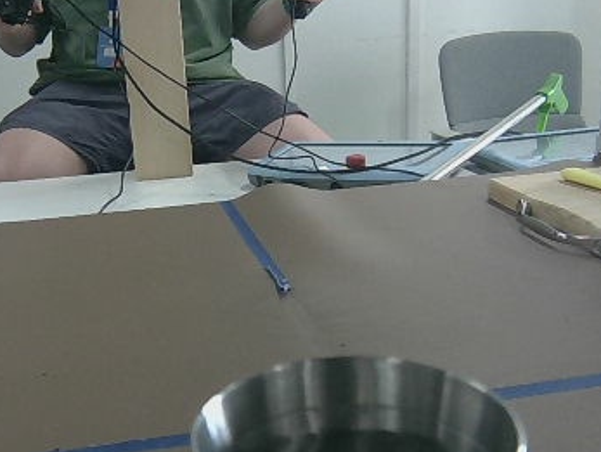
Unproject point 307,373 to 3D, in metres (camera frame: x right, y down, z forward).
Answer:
(0.002, 0.043, 0.233)

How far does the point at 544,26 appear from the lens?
2.873 meters

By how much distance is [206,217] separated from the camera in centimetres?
67.5

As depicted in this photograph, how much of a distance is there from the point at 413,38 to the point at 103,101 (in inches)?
57.53

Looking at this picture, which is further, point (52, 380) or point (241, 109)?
point (241, 109)

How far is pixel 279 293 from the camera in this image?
0.499 meters

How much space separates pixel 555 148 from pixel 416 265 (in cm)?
79.2

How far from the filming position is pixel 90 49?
1.619m

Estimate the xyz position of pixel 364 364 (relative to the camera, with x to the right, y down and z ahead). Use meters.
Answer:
(0.018, 0.040, 0.234)

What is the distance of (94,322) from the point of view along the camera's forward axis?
463 mm

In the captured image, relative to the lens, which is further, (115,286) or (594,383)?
(115,286)

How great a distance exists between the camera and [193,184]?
1262 millimetres

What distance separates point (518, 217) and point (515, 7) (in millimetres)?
2397

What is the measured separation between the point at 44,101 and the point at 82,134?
135 millimetres

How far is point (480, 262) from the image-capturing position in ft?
1.779

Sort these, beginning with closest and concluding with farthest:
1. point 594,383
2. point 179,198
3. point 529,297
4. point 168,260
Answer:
1. point 594,383
2. point 529,297
3. point 168,260
4. point 179,198

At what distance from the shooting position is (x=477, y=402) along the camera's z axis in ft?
0.712

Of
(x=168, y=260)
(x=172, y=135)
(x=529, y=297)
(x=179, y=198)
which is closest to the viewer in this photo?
(x=529, y=297)

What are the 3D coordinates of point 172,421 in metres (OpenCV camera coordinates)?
(-0.057, 0.087, 0.350)

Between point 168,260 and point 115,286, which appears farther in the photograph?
point 168,260

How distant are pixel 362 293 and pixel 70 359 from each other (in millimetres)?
180

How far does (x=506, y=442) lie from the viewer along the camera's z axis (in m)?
0.202

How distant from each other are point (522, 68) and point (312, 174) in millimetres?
1498
